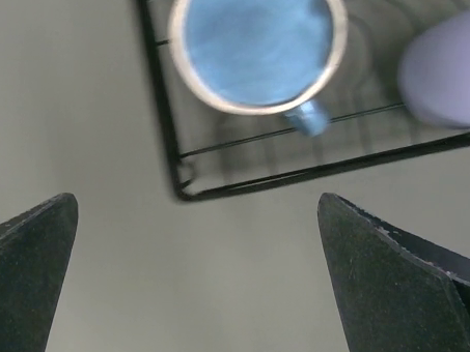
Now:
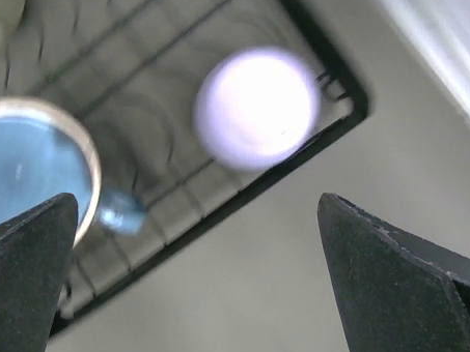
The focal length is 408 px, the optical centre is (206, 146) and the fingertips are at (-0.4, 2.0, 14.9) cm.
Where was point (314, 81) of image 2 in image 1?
out of view
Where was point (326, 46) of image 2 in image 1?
out of view
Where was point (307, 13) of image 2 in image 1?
out of view
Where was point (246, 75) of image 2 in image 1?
out of view
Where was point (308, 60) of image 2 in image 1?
out of view
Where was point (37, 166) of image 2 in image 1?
[282, 22]
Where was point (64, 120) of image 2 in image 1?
out of view
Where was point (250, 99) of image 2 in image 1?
out of view
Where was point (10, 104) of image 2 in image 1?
out of view
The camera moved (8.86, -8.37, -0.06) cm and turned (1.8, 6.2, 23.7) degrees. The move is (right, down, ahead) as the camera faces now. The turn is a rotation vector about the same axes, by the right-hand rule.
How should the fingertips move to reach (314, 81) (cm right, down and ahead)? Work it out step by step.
In image 1: out of view, so can't triangulate
Depth by eye ≈ 31.8 cm
Right of the camera = (x - centre x) · depth / focal length = (314 - 206) · 31.8 / 408 = 8.4 cm
Down from the camera = (y - centre y) · depth / focal length = (81 - 146) · 31.8 / 408 = -5.1 cm
Offset = (right, down, depth) - fingertips = (8.4, -5.1, 31.8) - (-0.4, 2.0, 14.9) = (8.8, -7.1, 16.9) cm
If I closed now, would that point be between the fingertips? no
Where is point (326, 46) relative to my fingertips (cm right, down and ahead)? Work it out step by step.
In image 1: out of view, so can't triangulate
Depth by eye ≈ 28.7 cm
Right of the camera = (x - centre x) · depth / focal length = (326 - 206) · 28.7 / 408 = 8.4 cm
Down from the camera = (y - centre y) · depth / focal length = (46 - 146) · 28.7 / 408 = -7.0 cm
Offset = (right, down, depth) - fingertips = (8.4, -7.0, 28.7) - (-0.4, 2.0, 14.9) = (8.8, -9.0, 13.8) cm
If I closed now, would that point be between the fingertips? no
